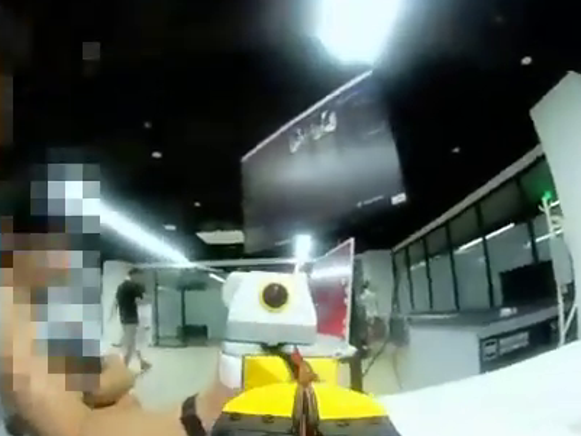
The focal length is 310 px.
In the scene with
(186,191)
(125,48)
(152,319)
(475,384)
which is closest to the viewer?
(475,384)

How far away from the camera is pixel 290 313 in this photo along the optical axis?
0.247 meters

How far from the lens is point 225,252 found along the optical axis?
5.027 m

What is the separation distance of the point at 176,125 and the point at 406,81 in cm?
196.6

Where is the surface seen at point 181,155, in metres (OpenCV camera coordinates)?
(-1.119, -0.650, 2.974)

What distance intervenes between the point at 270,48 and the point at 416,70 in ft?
3.481

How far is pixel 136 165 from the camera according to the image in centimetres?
304.9

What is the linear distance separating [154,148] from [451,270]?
4.502 metres

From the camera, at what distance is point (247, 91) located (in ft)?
7.299

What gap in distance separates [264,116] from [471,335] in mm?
2348

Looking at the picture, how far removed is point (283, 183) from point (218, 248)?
14.407ft

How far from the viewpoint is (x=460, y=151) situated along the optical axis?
2895 mm

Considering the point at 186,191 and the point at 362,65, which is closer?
the point at 362,65

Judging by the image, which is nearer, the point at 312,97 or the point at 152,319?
the point at 312,97

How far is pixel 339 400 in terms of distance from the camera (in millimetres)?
85

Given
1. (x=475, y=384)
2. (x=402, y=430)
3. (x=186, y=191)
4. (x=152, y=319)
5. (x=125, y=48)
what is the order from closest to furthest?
(x=402, y=430)
(x=475, y=384)
(x=125, y=48)
(x=186, y=191)
(x=152, y=319)

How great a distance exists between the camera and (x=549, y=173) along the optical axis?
246.7cm

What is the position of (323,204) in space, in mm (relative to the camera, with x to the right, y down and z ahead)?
(79, -31, 727)

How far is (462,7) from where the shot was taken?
4.372 ft

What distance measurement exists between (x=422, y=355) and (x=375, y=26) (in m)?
2.559

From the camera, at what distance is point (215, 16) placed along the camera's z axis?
1.547 metres

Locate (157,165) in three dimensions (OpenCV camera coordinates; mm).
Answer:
(-1458, -585, 3098)

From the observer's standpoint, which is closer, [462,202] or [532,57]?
[532,57]
